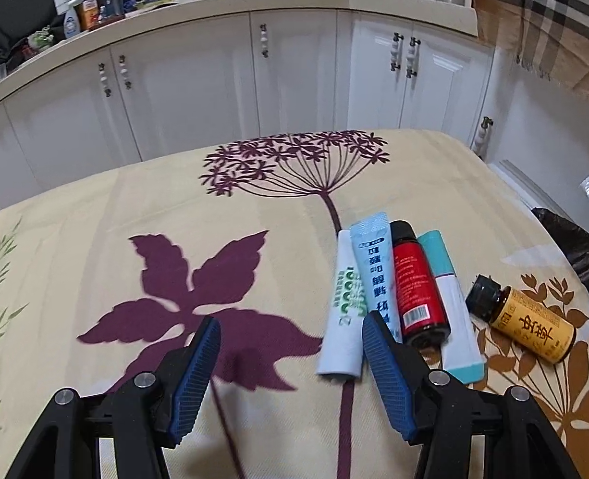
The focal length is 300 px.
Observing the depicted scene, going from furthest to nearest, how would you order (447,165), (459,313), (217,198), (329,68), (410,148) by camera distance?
(329,68)
(410,148)
(447,165)
(217,198)
(459,313)

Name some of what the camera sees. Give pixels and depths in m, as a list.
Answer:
- white tube (347, 309): 0.135 m
- bench (104, 222): 0.200 m

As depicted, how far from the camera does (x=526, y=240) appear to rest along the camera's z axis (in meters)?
0.173

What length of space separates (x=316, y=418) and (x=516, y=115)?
615mm

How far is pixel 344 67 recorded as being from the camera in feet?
3.038

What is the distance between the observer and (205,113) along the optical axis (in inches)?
35.27

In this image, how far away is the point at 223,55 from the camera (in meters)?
0.774

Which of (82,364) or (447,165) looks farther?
(447,165)

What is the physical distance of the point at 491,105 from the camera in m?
0.467

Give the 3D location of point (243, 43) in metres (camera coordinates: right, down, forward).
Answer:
(-0.156, -0.615, 0.767)

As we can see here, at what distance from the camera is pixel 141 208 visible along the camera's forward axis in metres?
0.210

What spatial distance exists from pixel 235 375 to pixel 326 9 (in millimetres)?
1041

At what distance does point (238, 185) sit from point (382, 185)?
11.0cm

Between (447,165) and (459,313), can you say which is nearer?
(459,313)

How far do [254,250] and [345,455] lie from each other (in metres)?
0.124

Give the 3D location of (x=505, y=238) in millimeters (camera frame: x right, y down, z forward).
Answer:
(154, -2, 175)

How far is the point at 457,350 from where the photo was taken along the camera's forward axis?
119 millimetres

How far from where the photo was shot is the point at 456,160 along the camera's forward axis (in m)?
0.244
